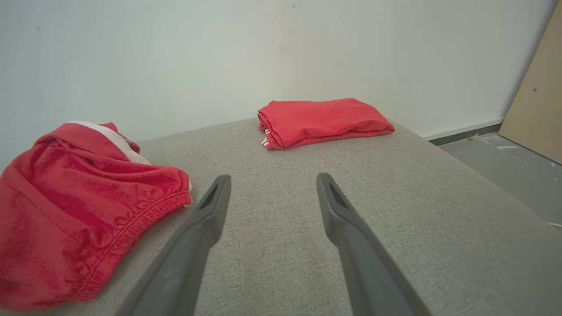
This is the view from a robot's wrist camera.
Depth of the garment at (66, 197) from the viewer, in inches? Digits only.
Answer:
7.0
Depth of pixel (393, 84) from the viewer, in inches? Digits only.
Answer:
26.6
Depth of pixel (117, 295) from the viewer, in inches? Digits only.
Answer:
7.1
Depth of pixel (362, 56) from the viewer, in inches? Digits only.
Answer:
24.1
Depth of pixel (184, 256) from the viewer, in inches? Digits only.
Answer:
2.6
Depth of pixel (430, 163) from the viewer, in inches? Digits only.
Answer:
11.2
